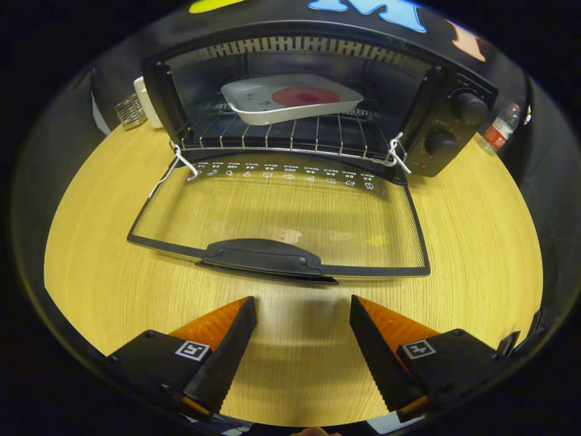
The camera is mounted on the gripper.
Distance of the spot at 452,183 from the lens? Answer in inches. 8.3 in.
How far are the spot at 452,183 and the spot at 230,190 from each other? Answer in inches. 12.2 in.
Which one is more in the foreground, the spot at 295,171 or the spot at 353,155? The spot at 353,155.
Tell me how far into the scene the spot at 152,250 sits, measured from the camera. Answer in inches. 6.9 in.
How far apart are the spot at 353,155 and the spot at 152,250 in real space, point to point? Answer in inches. 9.8 in.
